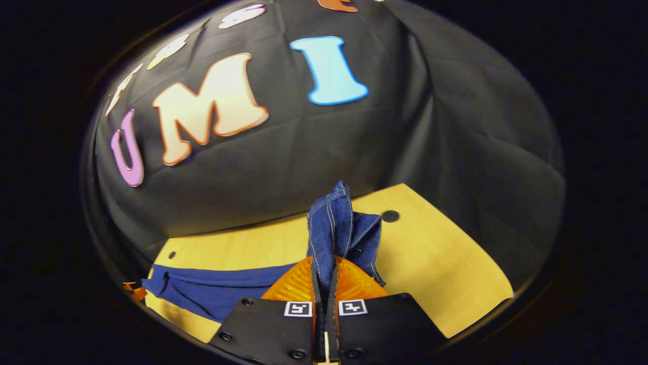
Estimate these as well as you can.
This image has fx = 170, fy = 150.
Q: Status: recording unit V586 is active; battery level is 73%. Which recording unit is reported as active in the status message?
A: V586
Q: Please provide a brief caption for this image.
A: Gripper grasping blue fabric above a wooden table
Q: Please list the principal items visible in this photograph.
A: The photograph shows a gripper with orange fingers, dark blue fabric, a light wooden table, and colourful letters on a black cloth backdrop.
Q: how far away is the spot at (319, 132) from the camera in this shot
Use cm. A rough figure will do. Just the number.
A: 43
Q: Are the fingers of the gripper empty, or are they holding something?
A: Holding blue fabric
